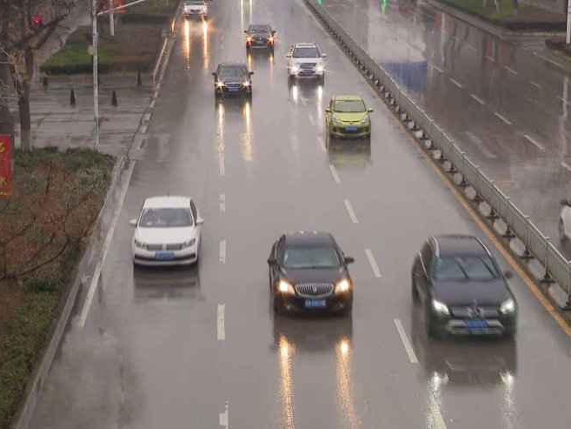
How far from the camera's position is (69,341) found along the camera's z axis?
22191mm

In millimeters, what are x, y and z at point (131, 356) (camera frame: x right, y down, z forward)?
(-3004, 2767, 21269)

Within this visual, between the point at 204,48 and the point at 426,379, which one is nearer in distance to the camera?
the point at 426,379

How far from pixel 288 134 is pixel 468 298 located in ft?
74.8

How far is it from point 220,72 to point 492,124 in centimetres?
1376

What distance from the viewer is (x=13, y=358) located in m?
19.1

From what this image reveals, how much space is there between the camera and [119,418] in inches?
722

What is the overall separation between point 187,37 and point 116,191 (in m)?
38.2

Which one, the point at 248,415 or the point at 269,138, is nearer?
the point at 248,415

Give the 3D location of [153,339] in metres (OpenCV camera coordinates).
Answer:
(-2.68, 2.54, 22.11)

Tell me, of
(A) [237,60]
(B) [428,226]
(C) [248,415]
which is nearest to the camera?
(C) [248,415]

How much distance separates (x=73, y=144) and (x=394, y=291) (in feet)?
66.8

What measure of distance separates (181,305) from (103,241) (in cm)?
585

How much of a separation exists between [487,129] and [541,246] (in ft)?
63.2

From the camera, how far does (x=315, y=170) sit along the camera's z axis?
1474 inches

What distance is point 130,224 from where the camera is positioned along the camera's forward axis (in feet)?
96.5

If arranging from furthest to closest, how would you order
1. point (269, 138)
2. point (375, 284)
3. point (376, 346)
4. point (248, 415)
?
point (269, 138) > point (375, 284) > point (376, 346) > point (248, 415)

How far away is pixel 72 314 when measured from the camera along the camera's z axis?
2380 cm

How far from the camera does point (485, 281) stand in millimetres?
22034

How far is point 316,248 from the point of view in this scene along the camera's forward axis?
23994 millimetres

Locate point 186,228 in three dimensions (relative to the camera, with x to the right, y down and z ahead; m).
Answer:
(-2.47, 0.35, 27.19)

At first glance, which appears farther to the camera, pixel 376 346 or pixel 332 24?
pixel 332 24

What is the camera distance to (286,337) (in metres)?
22.2
